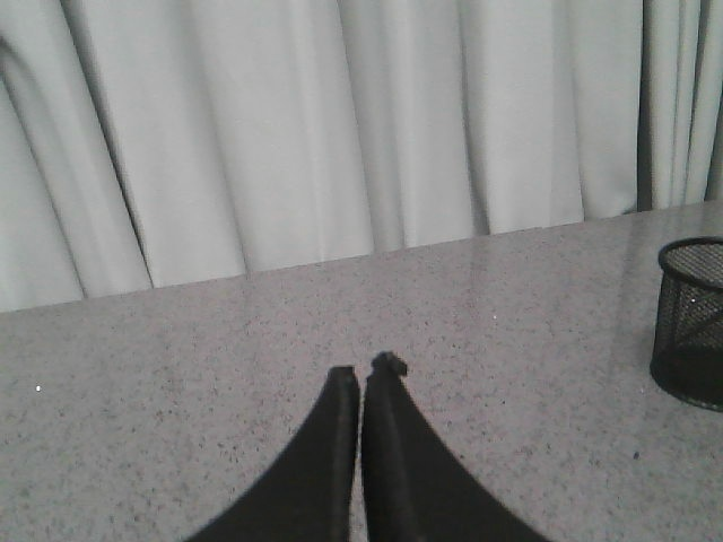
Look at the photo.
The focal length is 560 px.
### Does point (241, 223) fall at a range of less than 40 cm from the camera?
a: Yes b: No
b: No

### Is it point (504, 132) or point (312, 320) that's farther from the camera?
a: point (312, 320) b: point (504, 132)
b: point (504, 132)

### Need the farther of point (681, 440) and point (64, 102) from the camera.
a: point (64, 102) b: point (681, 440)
a: point (64, 102)

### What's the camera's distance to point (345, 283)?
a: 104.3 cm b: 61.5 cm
b: 61.5 cm

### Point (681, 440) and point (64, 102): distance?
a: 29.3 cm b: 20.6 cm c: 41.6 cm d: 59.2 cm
d: 59.2 cm

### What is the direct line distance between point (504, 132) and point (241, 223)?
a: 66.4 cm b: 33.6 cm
b: 33.6 cm

